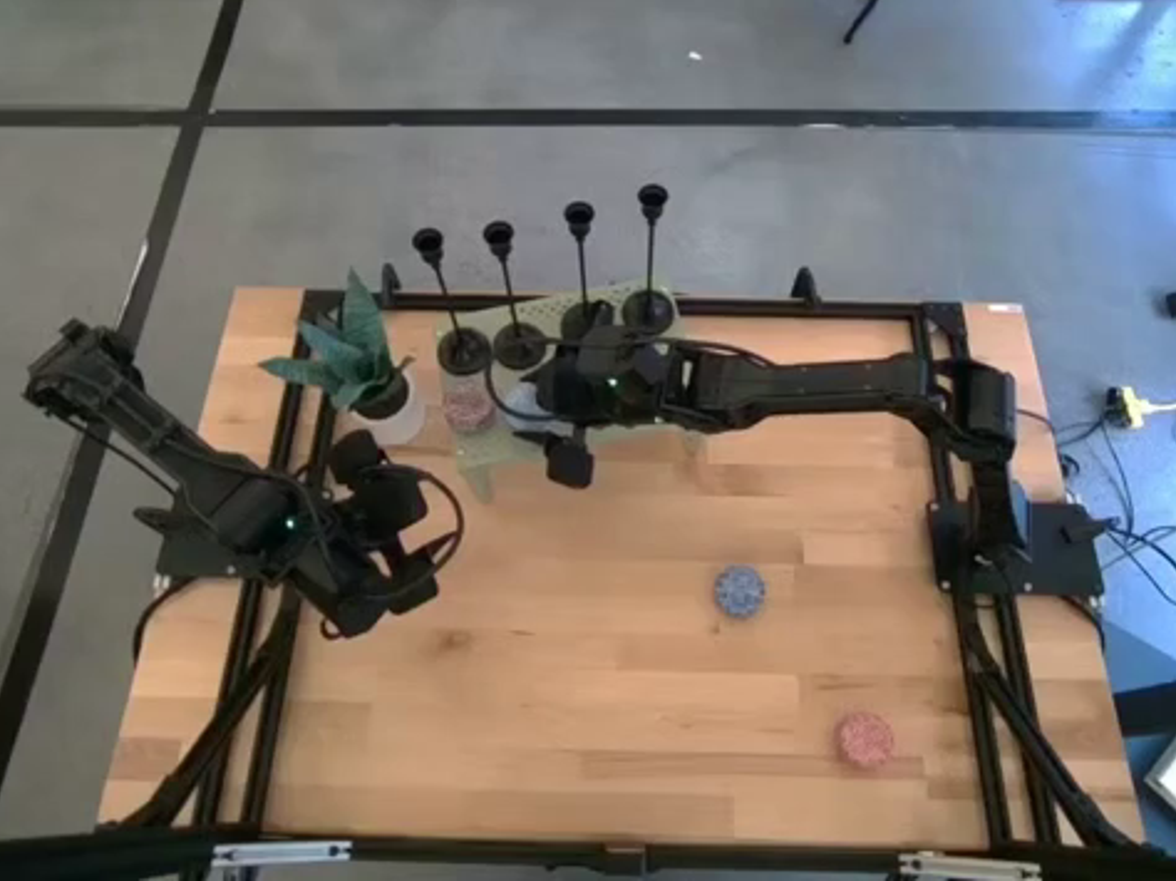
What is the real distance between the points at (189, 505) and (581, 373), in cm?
38.6
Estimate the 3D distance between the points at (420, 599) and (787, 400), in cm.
40.5
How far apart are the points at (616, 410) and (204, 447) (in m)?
0.39
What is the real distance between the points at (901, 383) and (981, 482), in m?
0.20
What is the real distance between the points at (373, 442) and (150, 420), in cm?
20.4
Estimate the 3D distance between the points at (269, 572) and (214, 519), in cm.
6.5
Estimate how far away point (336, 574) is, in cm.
65.5
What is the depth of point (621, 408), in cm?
83.6
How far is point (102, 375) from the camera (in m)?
0.67
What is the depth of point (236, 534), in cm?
64.0
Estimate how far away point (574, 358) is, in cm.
88.7
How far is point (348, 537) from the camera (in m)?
0.74
